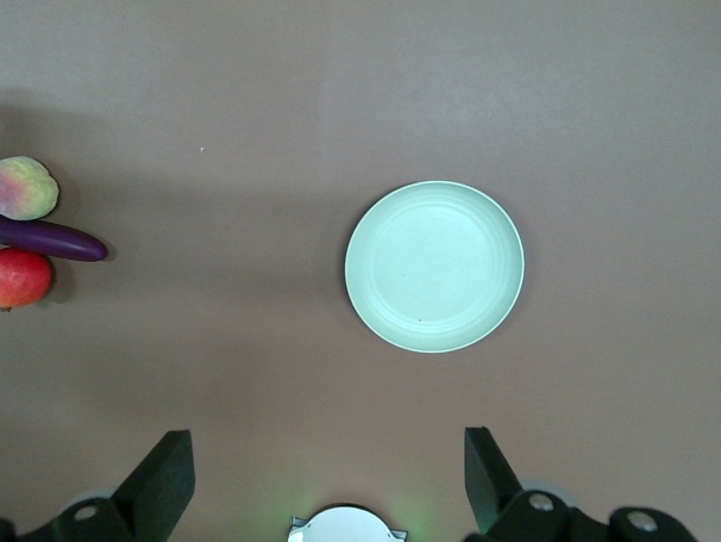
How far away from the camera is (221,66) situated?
1.822ft

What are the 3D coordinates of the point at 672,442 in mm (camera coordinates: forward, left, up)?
(661, -451, -248)

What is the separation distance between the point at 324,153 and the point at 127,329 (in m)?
0.377

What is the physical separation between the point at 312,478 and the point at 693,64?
746 millimetres

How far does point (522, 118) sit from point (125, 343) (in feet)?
2.029

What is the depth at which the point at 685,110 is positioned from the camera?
54.3 cm

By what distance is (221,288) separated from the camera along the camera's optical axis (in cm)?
63.2

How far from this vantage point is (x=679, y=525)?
0.095 m

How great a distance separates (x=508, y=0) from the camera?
1.712 feet

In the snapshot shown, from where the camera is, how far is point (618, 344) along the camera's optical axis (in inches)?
24.61

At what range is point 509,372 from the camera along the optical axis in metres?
0.644

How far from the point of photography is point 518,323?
62.4 cm

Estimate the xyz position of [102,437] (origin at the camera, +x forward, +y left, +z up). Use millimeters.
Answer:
(706, 398, -257)

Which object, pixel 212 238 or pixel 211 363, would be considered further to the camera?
pixel 211 363

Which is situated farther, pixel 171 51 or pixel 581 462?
pixel 581 462

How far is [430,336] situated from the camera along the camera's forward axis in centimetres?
62.1

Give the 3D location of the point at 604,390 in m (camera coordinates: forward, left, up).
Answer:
(0.644, -0.344, -0.167)

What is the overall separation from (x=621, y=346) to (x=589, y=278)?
0.111m

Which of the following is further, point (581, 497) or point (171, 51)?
point (581, 497)

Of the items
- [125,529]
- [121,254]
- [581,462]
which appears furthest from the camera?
[581,462]

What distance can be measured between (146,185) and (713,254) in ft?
2.422

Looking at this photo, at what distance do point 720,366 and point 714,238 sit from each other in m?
0.182

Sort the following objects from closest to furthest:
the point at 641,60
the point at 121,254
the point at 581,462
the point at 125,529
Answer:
the point at 125,529 < the point at 641,60 < the point at 121,254 < the point at 581,462
